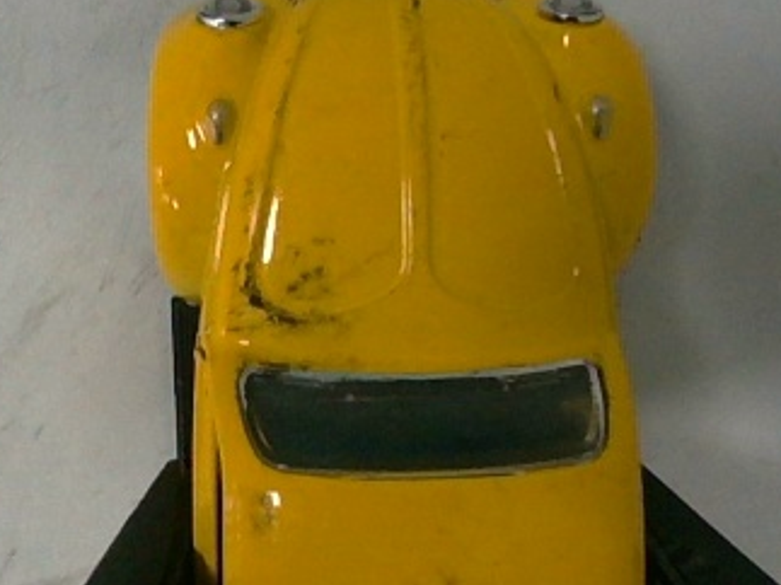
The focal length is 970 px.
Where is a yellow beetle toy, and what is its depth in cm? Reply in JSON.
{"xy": [414, 402], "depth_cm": 7.8}
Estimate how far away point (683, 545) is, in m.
0.081
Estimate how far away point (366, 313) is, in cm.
7.9
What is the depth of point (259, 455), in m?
0.075
